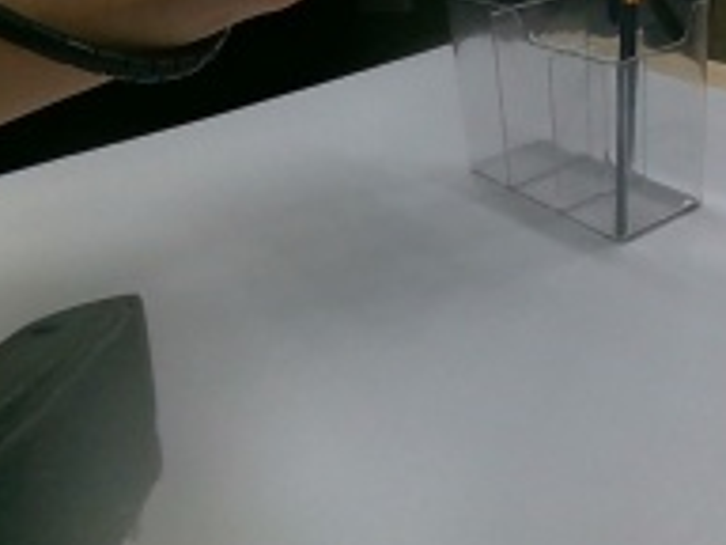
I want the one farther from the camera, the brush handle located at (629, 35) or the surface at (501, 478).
the brush handle located at (629, 35)
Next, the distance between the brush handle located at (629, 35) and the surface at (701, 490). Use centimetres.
22.0 cm
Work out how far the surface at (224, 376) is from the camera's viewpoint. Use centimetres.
33.1 cm
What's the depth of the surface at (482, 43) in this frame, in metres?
0.403 m
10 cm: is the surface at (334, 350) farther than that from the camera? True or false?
true
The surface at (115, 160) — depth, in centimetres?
57.7 cm
